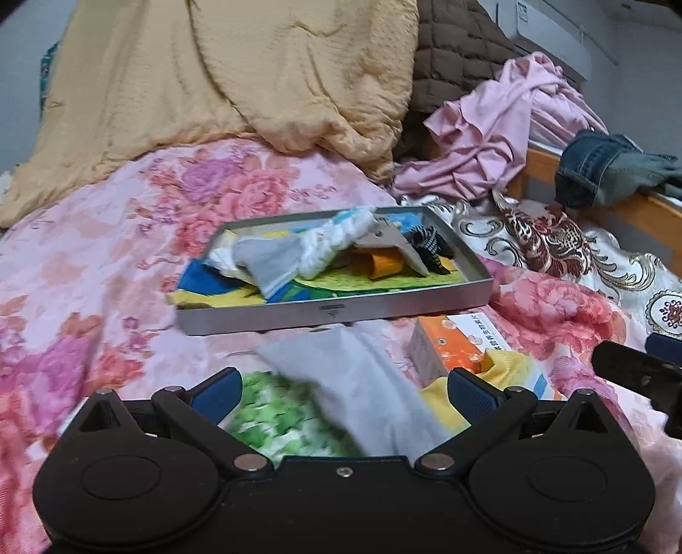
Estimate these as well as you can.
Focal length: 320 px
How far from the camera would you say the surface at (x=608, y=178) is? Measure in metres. roughly 0.330 m
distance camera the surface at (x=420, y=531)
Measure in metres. roughly 0.040 m
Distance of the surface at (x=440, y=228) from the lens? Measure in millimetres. roughly 484 mm
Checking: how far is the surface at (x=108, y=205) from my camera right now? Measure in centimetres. roughly 47.9 cm
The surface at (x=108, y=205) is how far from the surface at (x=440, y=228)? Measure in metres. roughly 0.620 m
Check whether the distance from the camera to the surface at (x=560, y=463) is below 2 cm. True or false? false
